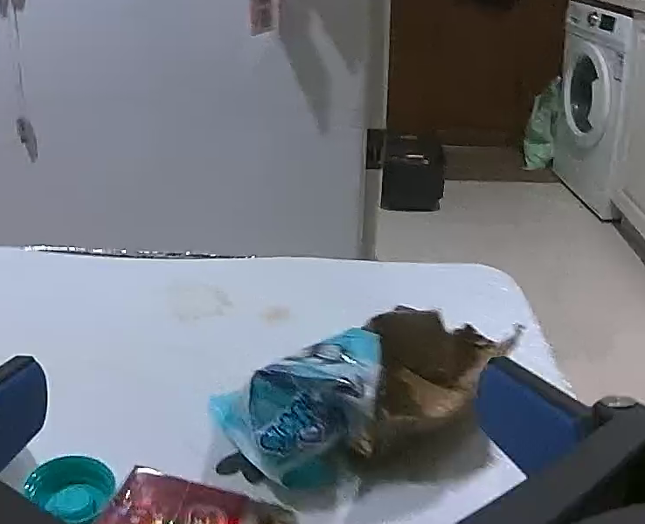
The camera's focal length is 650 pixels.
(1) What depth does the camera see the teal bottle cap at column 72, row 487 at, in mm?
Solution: about 315 mm
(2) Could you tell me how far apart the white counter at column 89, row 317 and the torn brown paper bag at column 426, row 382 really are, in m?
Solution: about 0.261 m
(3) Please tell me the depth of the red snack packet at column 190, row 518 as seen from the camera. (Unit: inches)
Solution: about 11.2 in
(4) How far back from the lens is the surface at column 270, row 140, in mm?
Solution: about 1055 mm
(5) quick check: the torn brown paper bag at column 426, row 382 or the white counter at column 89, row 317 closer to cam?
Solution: the torn brown paper bag
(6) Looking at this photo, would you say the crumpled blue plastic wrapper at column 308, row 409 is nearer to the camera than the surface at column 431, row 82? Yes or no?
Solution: yes
